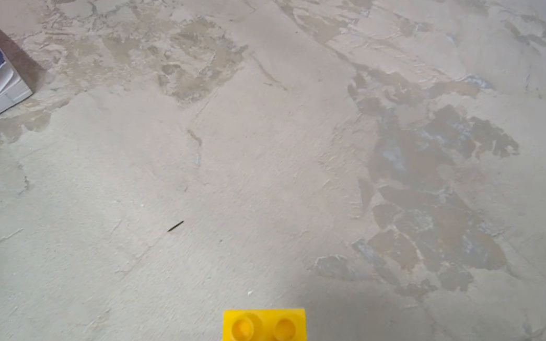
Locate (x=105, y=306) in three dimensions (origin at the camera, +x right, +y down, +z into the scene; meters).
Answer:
(-0.099, 0.075, 0.203)

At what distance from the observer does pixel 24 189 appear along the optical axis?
240mm

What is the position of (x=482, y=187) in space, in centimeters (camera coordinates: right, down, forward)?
(14.4, 1.1, 24.7)

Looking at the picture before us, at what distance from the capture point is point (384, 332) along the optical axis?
0.651 ft

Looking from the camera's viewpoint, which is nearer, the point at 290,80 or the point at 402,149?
the point at 402,149

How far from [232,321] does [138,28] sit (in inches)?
11.88

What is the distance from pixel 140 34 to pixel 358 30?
19.8 centimetres

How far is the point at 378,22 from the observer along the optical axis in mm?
333

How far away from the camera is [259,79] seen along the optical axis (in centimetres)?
29.6

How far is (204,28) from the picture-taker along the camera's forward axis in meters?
0.326

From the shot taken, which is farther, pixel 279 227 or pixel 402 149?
pixel 402 149

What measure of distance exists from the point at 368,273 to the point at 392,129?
109 millimetres

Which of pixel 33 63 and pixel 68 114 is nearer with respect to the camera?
pixel 68 114

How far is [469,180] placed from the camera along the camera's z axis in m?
0.250

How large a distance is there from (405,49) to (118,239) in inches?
10.73

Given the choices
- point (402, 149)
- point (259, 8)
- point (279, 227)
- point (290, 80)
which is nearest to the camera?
point (279, 227)

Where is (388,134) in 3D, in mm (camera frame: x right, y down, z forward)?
(86, -24, 269)

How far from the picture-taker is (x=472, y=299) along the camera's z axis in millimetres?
209

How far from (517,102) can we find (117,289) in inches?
12.55

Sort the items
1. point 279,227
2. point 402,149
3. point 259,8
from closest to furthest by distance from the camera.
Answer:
1. point 279,227
2. point 402,149
3. point 259,8

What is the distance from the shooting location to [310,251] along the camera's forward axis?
0.222 m

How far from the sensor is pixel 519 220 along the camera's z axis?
0.771 ft

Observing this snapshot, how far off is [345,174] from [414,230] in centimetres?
5.7
